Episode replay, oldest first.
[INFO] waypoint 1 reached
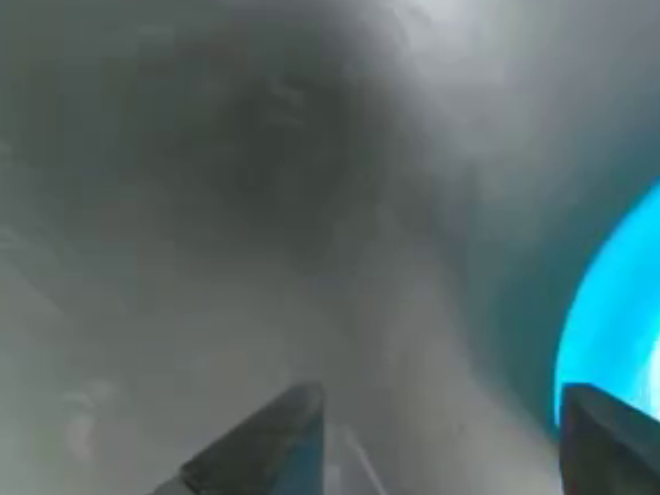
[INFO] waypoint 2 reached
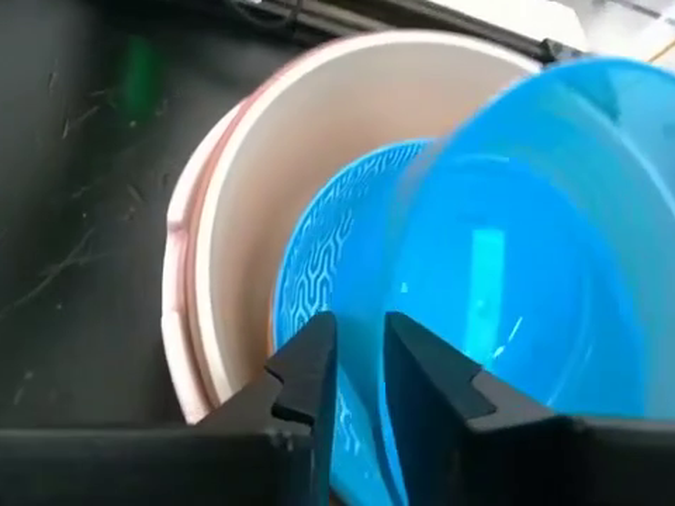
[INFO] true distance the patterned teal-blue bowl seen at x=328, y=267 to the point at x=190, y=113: 16.3 cm.
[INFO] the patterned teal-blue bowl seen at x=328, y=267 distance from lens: 12.7 cm.
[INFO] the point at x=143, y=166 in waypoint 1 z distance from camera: 12.2 cm.
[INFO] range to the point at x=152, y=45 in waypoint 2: 25.7 cm.
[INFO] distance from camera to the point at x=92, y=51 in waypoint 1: 11.7 cm.
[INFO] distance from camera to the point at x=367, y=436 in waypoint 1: 13.4 cm.
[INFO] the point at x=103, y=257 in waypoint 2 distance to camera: 19.2 cm.
